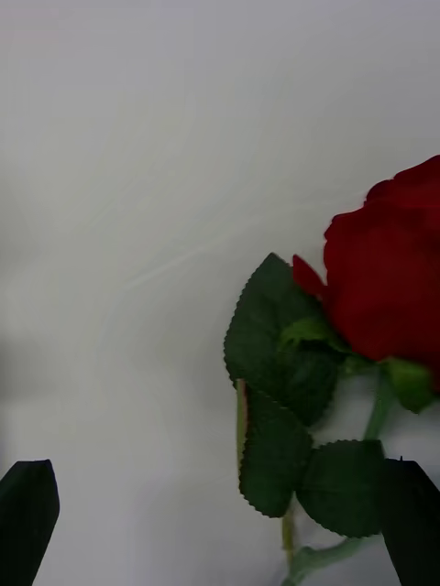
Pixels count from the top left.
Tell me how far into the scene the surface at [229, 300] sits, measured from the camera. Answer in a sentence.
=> Along the camera's viewing axis, the surface at [229, 300] is 165mm out.
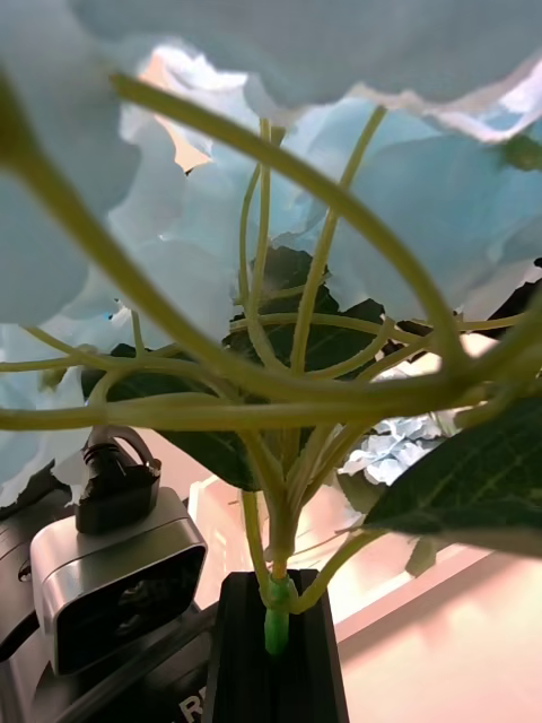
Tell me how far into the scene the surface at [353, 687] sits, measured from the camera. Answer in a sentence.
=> Along the camera's viewing axis, the surface at [353, 687] is 413mm out.
